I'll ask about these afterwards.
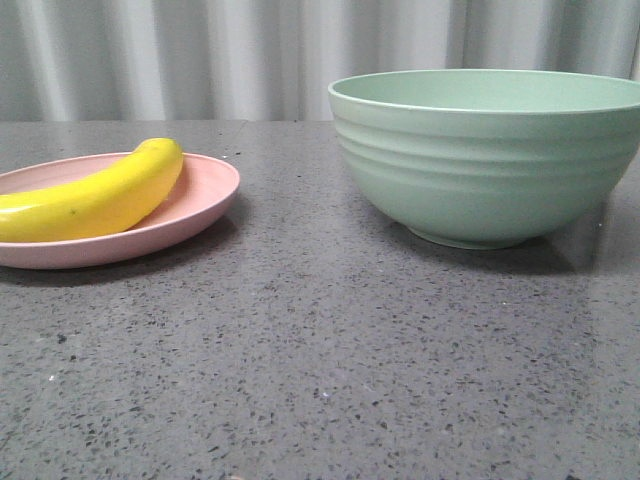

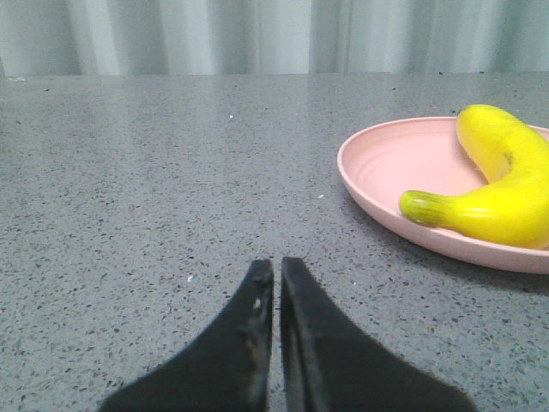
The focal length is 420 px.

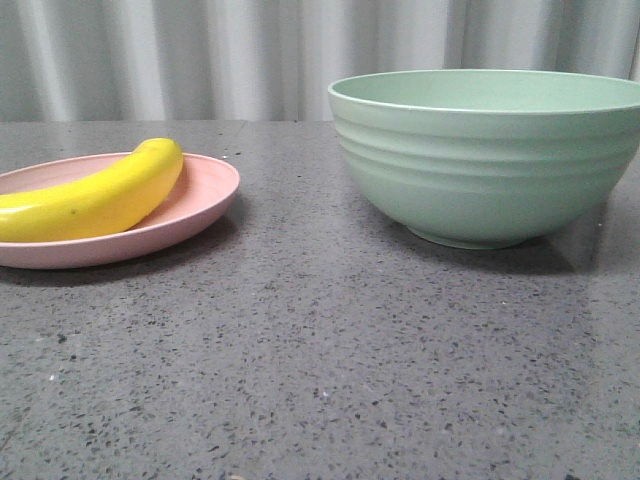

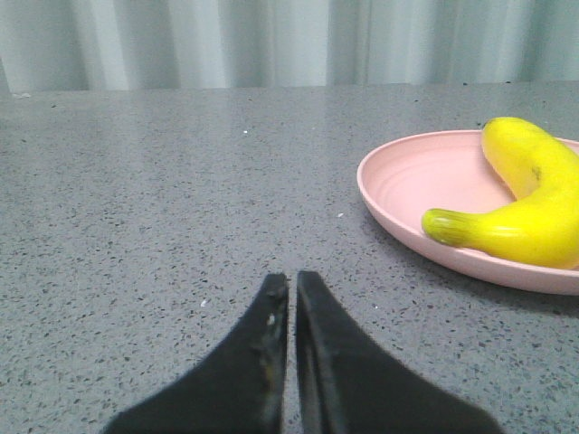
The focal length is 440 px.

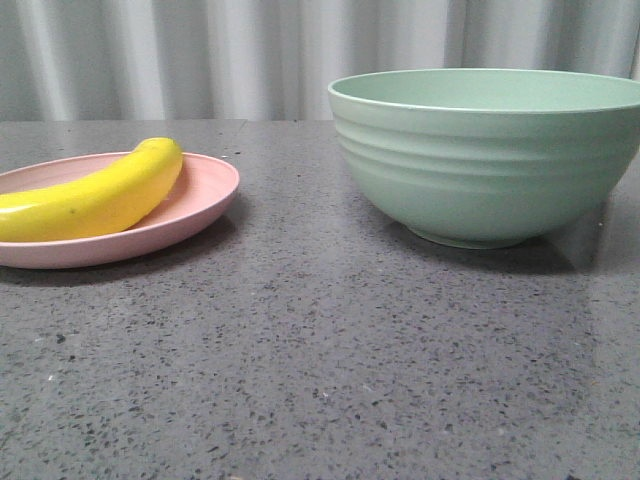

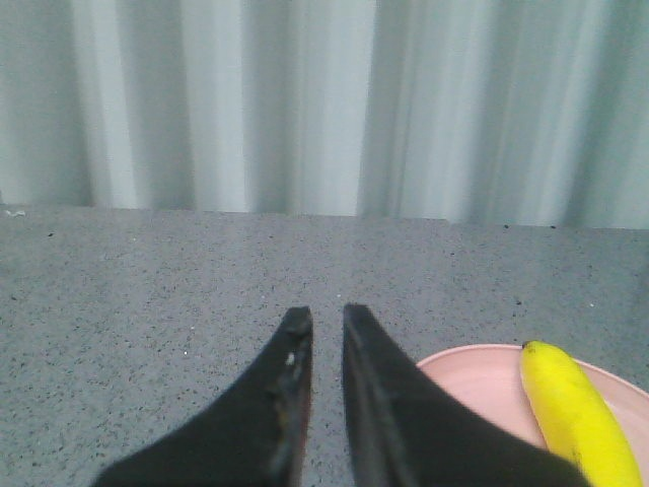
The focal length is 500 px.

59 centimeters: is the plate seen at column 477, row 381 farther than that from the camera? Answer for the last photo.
no

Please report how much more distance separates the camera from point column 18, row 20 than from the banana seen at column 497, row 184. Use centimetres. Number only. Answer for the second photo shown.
37.7

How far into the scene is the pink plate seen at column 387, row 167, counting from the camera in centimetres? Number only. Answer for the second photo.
32.8

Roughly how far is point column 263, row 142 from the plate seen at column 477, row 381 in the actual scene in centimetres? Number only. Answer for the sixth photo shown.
39.3

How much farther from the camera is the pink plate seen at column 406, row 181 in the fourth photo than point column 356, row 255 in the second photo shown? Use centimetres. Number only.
9.3

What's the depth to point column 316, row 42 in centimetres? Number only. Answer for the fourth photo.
62.2

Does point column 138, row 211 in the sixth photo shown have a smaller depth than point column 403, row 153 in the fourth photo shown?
no

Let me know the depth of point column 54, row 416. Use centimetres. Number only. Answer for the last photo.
32.8

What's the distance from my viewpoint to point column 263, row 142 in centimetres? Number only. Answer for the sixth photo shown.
63.2

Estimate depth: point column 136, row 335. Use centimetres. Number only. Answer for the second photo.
19.0

